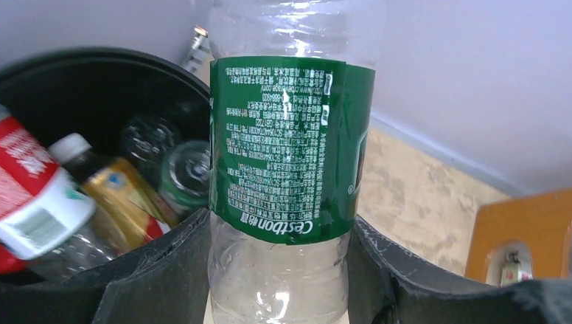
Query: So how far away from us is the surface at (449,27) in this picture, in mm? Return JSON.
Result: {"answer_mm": 391}
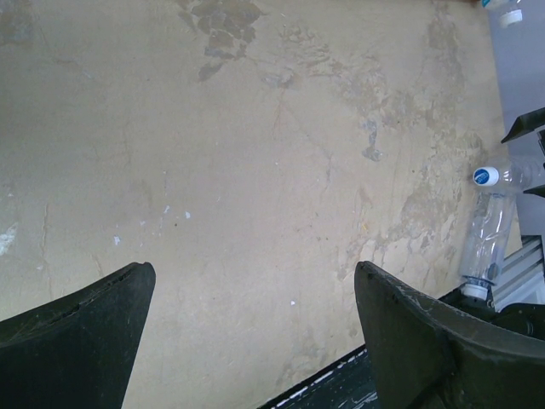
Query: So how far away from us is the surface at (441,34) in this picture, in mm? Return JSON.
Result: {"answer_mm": 587}
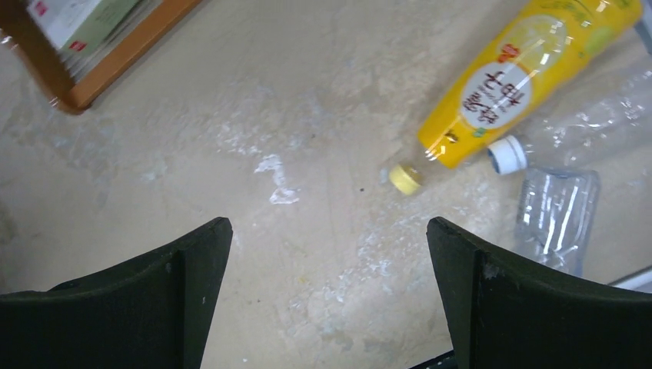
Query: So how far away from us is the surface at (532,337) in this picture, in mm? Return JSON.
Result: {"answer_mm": 73}
